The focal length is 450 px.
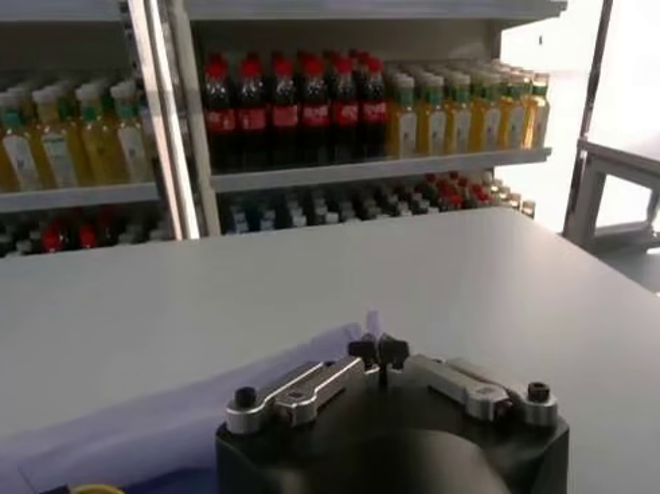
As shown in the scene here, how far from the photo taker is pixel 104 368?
337mm

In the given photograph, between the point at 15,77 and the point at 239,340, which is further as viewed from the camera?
the point at 15,77

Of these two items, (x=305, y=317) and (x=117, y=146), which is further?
(x=117, y=146)

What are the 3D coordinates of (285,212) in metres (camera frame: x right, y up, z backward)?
(-0.119, 0.093, -1.238)

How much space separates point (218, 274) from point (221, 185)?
618 mm

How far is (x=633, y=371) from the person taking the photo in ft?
0.977

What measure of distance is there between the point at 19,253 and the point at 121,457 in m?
1.003

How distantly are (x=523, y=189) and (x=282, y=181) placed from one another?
1.219 m

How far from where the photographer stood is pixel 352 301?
40.2cm

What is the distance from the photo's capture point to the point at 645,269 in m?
1.991

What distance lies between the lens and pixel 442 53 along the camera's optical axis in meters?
1.375

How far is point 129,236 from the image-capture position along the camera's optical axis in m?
1.126

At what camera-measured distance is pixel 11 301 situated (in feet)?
1.415

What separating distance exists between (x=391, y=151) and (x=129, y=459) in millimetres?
964

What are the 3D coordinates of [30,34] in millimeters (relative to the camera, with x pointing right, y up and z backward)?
(-749, 534, -1185)

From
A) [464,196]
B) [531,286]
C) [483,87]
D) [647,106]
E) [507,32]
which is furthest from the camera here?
[647,106]

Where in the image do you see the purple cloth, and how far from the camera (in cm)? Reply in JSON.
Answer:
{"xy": [202, 418], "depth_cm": 28.4}

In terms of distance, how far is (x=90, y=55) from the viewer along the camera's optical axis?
122.6 centimetres
